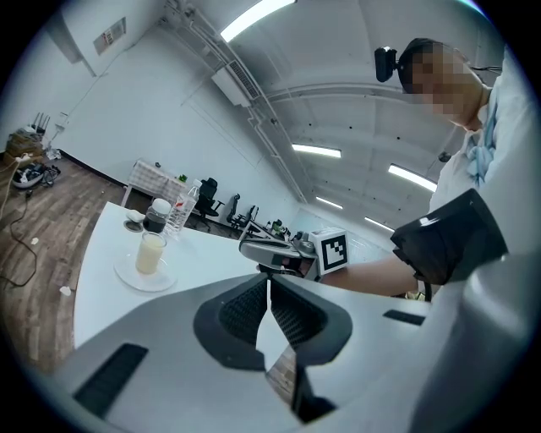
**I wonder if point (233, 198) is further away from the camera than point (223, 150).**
yes

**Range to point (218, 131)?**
2.63 m

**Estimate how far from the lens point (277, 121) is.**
2.62 m

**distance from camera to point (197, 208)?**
2.61 m

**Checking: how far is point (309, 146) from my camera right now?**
2.58 m

